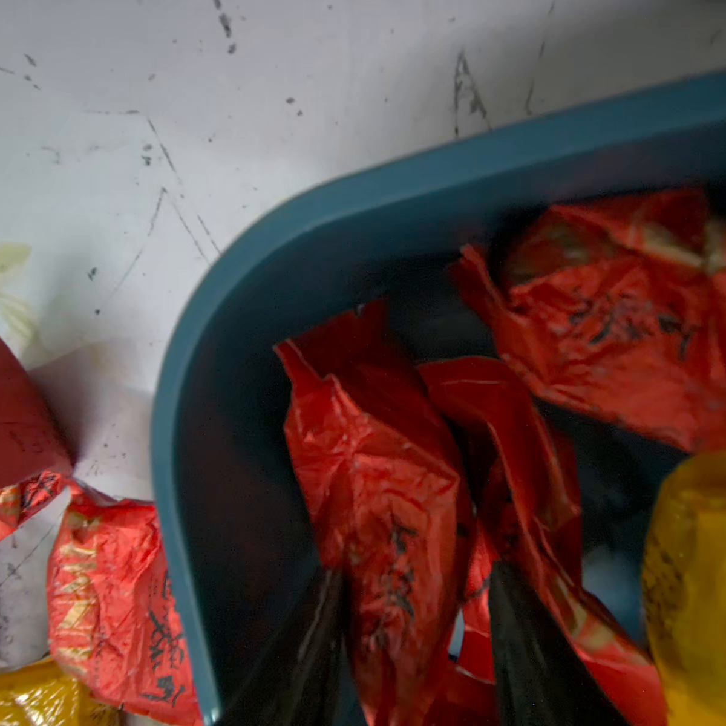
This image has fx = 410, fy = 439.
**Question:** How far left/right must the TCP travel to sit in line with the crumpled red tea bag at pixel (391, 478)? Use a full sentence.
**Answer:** The left/right displacement of the crumpled red tea bag at pixel (391, 478) relative to the tool tip is 0.5 centimetres to the left.

